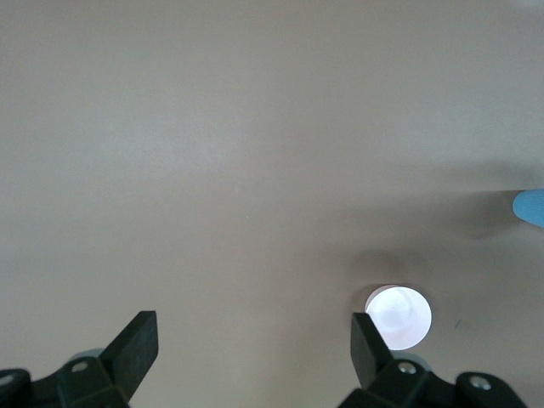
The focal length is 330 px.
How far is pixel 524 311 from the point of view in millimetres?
622

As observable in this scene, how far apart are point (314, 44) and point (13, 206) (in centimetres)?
63.7

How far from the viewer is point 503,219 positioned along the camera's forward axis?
60.4 centimetres

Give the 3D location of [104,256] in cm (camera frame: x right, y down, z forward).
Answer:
(-32.7, 9.3, 62.8)

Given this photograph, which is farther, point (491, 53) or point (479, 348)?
point (479, 348)

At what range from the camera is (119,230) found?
621 mm

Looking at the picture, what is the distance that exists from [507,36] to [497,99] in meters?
0.106

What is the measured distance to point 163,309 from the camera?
2.088 ft

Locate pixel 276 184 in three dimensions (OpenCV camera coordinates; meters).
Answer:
(0.004, -0.042, 0.606)

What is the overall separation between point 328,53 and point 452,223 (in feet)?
1.261

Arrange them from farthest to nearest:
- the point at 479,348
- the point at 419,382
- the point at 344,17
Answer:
the point at 479,348 > the point at 344,17 > the point at 419,382

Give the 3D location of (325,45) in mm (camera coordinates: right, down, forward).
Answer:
(90, -286, 577)

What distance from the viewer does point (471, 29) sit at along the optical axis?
569mm

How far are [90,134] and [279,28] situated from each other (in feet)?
1.288

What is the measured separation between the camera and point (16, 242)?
0.628 m

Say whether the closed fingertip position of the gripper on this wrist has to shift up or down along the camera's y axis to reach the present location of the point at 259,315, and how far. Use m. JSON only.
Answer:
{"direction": "down", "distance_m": 0.146}

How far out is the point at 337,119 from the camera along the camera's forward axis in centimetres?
59.1

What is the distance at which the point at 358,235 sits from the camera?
2.011 ft

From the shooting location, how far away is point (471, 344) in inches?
24.86

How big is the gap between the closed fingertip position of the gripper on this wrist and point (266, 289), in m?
0.473

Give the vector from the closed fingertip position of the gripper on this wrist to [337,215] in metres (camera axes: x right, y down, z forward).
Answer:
(0.126, -0.048, 0.446)

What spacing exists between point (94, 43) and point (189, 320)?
1.765 ft

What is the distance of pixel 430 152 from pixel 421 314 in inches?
11.70

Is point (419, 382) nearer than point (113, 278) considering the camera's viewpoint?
Yes

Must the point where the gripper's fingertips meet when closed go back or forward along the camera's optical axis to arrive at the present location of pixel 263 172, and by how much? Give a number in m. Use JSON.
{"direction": "forward", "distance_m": 0.440}

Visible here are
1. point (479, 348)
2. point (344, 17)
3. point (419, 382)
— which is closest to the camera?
point (419, 382)
